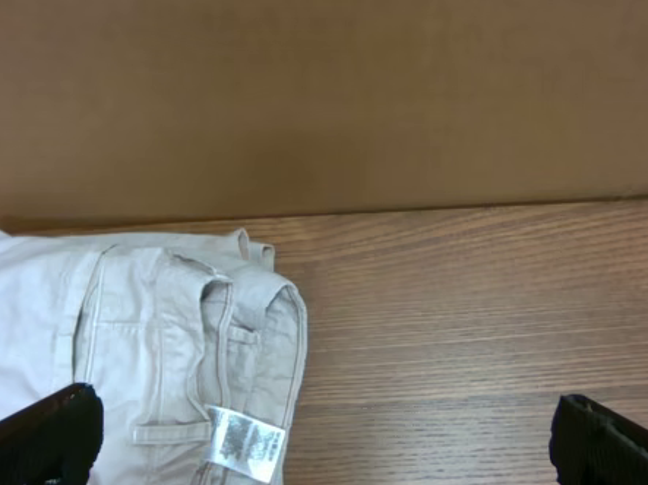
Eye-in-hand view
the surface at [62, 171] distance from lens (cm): 36
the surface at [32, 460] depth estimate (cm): 7
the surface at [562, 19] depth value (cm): 25
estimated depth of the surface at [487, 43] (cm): 27
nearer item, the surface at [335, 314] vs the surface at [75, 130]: surface at [75, 130]
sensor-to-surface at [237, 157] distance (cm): 35
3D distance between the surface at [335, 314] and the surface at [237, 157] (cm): 15
